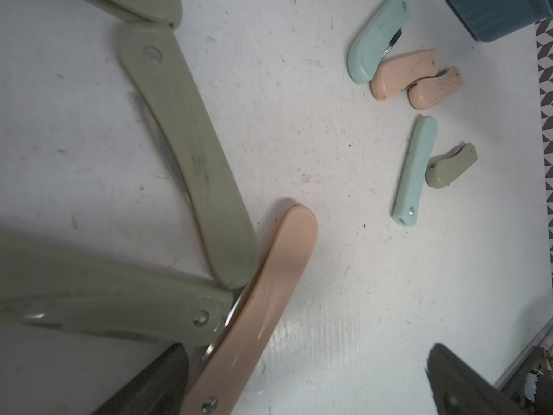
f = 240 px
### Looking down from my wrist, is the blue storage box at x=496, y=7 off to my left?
no

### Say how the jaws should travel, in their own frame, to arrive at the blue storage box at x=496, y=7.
right: 0.213 m, up: 0.155 m and forward: 0.262 m

